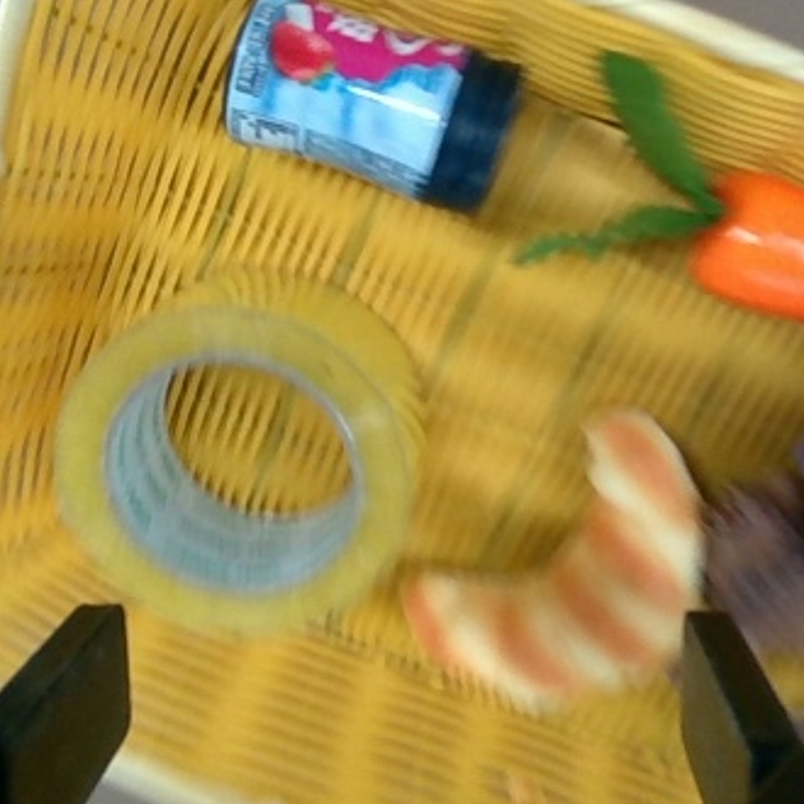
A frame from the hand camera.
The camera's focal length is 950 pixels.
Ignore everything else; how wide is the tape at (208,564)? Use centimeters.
11.1

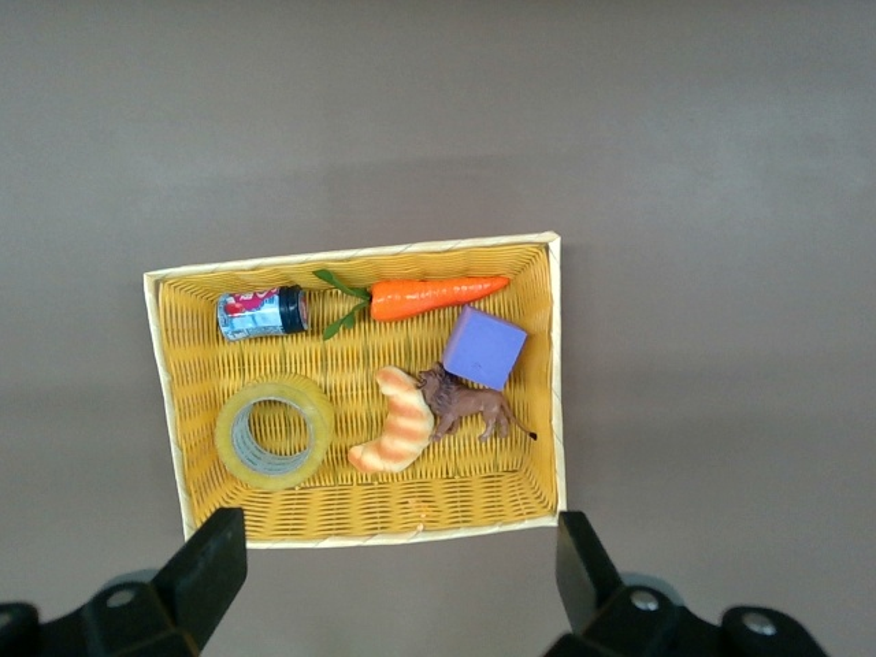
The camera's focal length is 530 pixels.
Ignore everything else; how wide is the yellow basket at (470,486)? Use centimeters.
37.9

